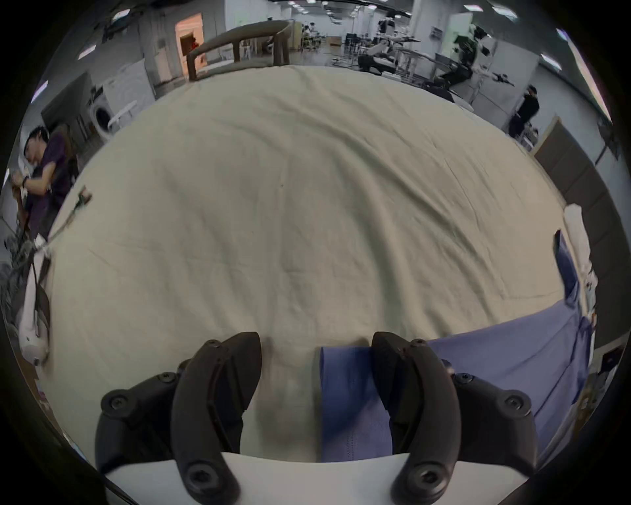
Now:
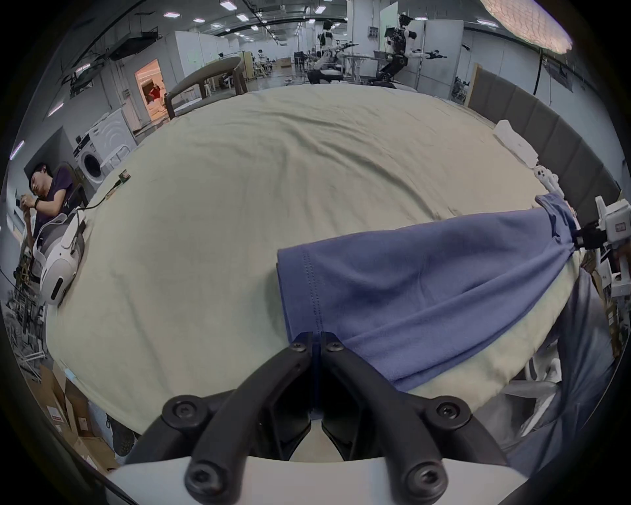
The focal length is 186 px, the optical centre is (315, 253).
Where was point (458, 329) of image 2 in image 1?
out of view
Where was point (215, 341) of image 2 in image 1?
out of view
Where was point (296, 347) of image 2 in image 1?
on the gripper
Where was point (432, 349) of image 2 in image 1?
out of view
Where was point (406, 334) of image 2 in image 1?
out of view
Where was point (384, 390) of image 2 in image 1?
on the gripper
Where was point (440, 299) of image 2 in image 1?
out of view
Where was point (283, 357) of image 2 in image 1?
on the gripper
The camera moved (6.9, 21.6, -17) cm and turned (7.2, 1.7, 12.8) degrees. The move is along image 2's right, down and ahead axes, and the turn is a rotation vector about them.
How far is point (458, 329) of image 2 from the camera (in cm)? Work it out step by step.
In image 1: out of view, so can't triangulate
Depth by eye ≈ 11.8 cm
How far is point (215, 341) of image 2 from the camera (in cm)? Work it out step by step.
In image 1: out of view, so can't triangulate
Depth by eye ≈ 12.0 cm
